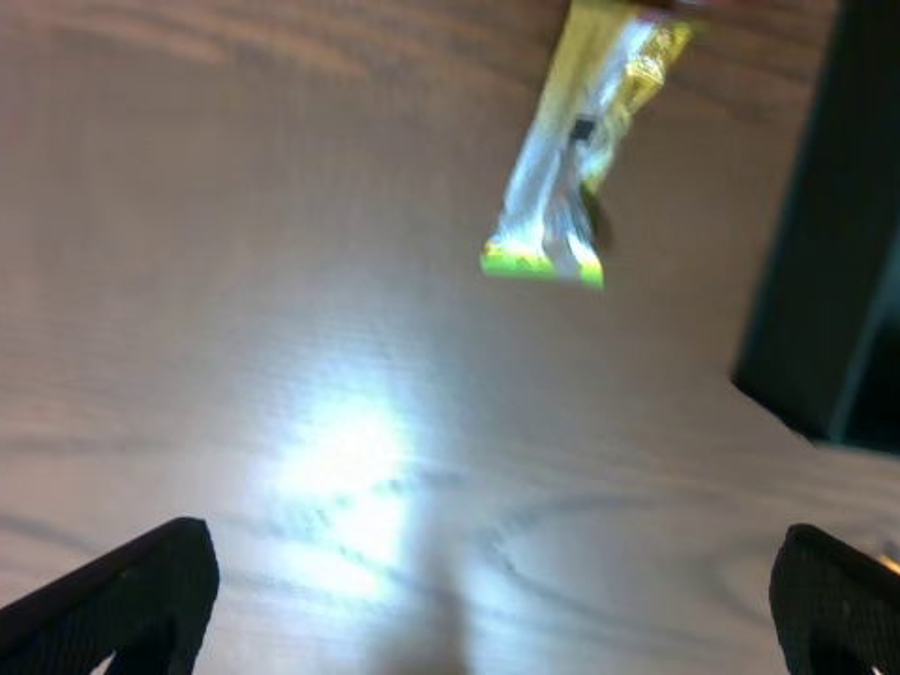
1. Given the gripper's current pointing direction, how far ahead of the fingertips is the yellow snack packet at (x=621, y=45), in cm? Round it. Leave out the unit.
19
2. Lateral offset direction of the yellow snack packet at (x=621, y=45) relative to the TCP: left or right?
right
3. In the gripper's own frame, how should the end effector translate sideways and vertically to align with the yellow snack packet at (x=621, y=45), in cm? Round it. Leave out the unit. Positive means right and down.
(5, -7)
